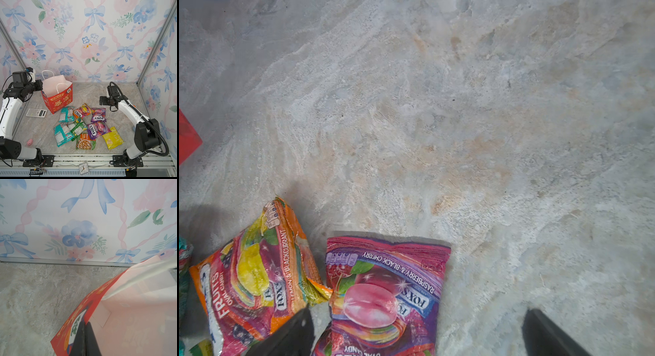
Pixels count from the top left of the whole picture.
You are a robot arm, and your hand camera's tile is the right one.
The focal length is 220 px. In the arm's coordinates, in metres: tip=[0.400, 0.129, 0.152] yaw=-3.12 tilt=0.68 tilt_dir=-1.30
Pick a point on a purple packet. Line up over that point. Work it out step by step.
Purple packet: at (387, 287)
Where the gripper would land: (442, 276)
Error right in the picture ≈ -0.048 m
Error up in the picture ≈ -0.008 m
Picture right, in the arm's axes = (cos(yaw), sin(yaw)) = (cos(-3.12), sin(-3.12)) = (-1.000, -0.022)
Picture up, in the arm's axes = (-sin(yaw), cos(yaw)) = (0.022, -1.000)
Move = error right × picture right + error up × picture up = -0.048 × (-1.000, -0.022) + (-0.008) × (0.022, -1.000) = (0.048, 0.009) m
New position = tip + move = (0.400, 0.129) + (0.048, 0.009) = (0.448, 0.138) m
Length of the move = √(0.048² + 0.009²) = 0.049 m
Lined up before the move (within 0.02 m)? 0.049 ≥ 0.02, so no
